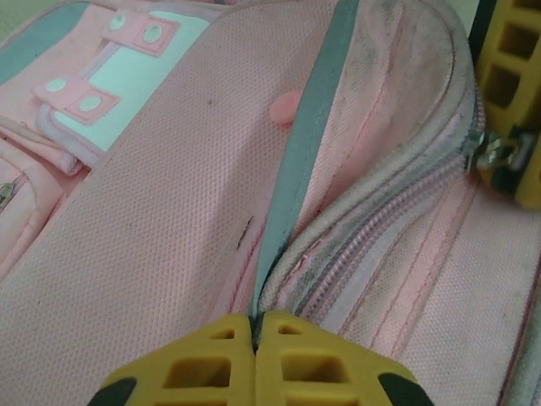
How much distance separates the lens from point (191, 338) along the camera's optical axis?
0.077 meters

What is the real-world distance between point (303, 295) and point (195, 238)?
0.169 feet

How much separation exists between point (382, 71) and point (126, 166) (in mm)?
107

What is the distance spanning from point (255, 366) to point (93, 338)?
0.287ft

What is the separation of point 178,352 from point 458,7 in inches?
13.70

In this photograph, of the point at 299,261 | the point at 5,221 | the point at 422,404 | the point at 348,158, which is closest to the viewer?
the point at 422,404

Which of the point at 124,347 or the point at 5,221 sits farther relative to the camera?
the point at 5,221

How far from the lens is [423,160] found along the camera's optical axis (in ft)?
0.384

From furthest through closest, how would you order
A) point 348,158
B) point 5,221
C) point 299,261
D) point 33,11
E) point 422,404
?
point 33,11 → point 5,221 → point 348,158 → point 299,261 → point 422,404

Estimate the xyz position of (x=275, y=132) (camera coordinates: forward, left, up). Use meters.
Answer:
(0.148, -0.002, 0.027)

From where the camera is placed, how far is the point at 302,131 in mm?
123

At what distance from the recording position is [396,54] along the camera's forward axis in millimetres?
138

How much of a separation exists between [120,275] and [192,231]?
0.098ft

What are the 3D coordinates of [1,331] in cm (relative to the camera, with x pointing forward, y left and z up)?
(13.5, 9.7, -4.6)

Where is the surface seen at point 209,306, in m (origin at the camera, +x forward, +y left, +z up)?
(0.128, 0.020, -0.034)

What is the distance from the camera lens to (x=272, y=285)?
0.320ft

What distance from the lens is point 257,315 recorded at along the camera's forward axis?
91mm

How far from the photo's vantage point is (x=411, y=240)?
0.131 meters

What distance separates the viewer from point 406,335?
12.2 centimetres

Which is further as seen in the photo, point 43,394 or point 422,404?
point 43,394

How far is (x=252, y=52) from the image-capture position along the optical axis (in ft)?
0.543

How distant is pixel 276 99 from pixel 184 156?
0.143ft

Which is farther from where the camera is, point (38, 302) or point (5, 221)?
point (5, 221)
